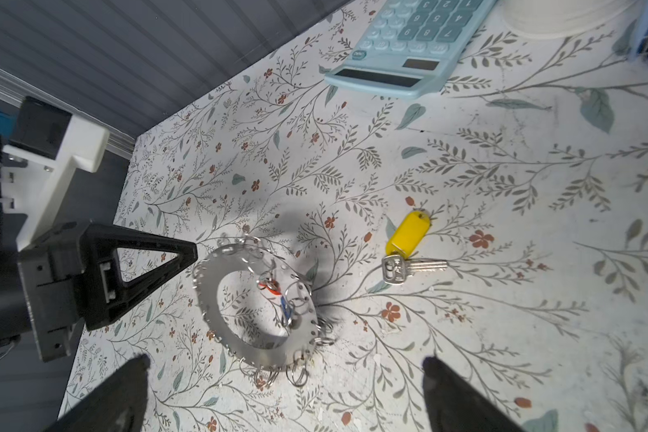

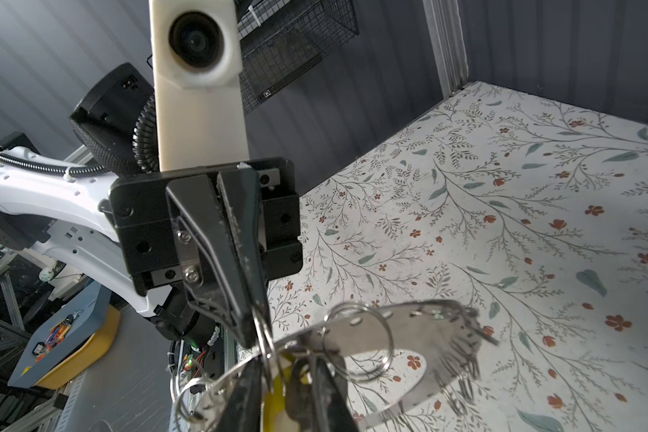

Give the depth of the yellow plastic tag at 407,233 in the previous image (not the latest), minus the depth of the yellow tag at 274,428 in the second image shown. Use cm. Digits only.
17.3

